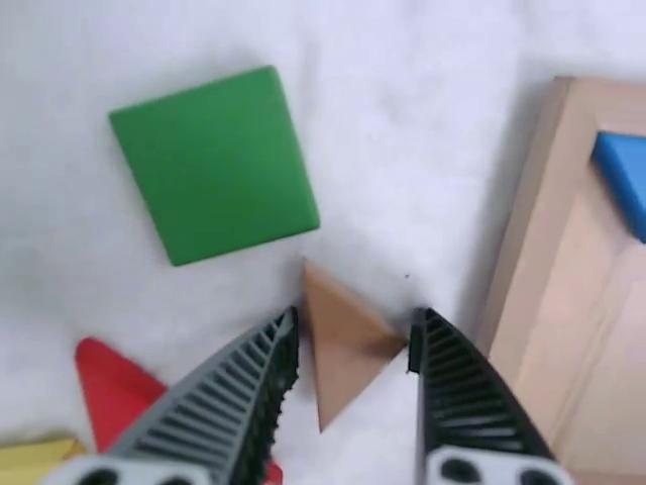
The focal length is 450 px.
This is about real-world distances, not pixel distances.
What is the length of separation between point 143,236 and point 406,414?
0.085m

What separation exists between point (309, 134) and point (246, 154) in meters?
0.015

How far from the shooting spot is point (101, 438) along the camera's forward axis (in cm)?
12.0

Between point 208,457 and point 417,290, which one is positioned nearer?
point 208,457

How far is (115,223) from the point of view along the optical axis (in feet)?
0.352

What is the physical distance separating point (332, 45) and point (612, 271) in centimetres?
8.7

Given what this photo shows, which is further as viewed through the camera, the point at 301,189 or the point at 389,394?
the point at 389,394

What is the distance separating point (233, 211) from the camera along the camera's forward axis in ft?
0.323

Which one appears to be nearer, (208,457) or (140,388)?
(208,457)

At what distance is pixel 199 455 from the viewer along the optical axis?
3.07 inches

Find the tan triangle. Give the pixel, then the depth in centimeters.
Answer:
(343,349), 11.0 centimeters

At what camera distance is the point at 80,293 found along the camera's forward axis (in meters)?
0.113

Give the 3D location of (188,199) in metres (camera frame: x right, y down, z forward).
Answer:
(-0.029, -0.009, 0.097)

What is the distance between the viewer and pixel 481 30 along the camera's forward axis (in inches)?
3.70

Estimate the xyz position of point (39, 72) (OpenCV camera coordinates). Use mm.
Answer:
(-59, -36, 95)

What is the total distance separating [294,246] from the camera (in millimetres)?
110

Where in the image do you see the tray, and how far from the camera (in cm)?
(525, 223), 10.3 cm

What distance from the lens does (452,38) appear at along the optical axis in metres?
0.095
